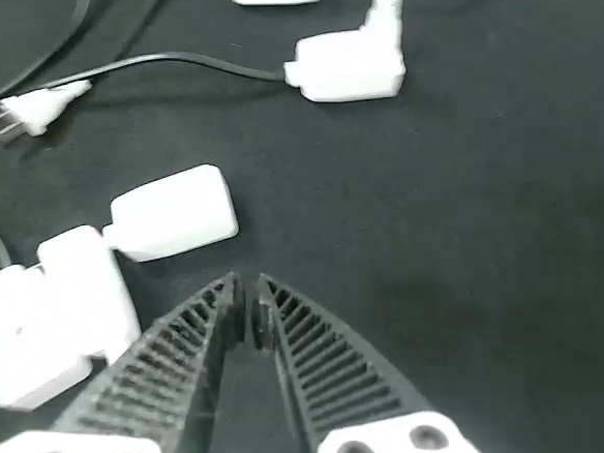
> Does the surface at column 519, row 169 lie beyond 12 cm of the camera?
Yep
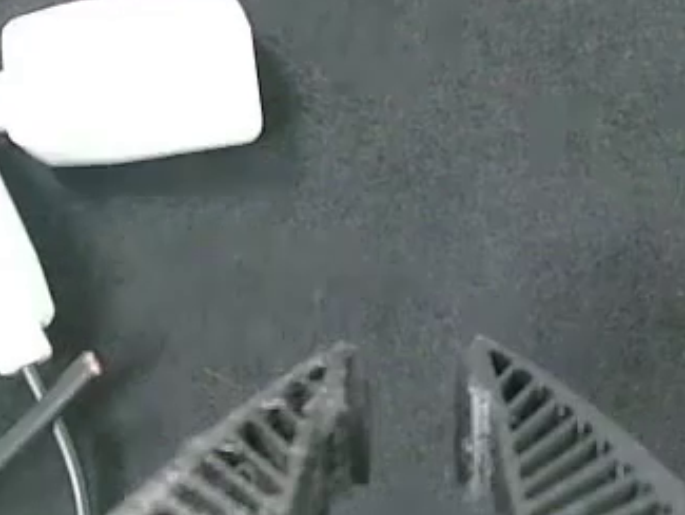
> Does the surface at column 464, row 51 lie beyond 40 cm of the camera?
Nope
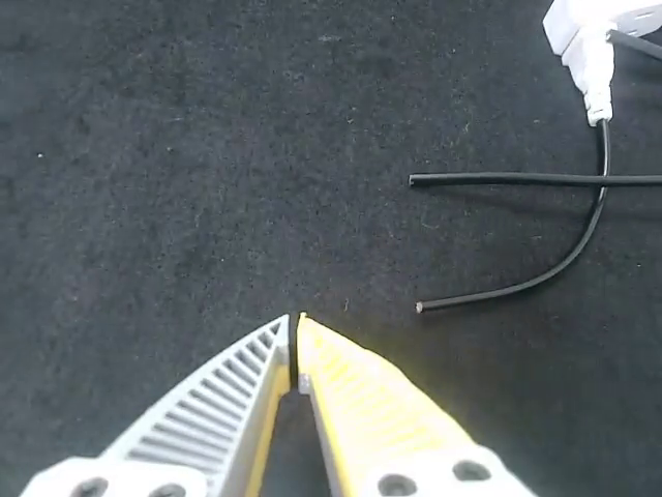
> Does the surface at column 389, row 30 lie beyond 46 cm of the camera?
Nope
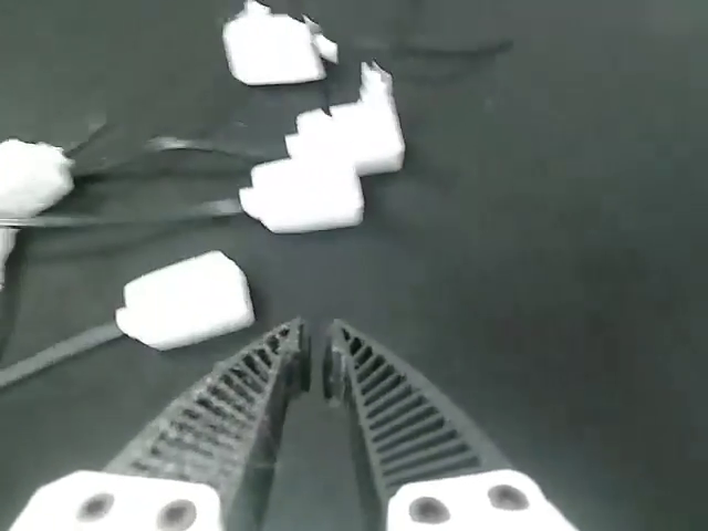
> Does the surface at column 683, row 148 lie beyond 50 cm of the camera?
Nope
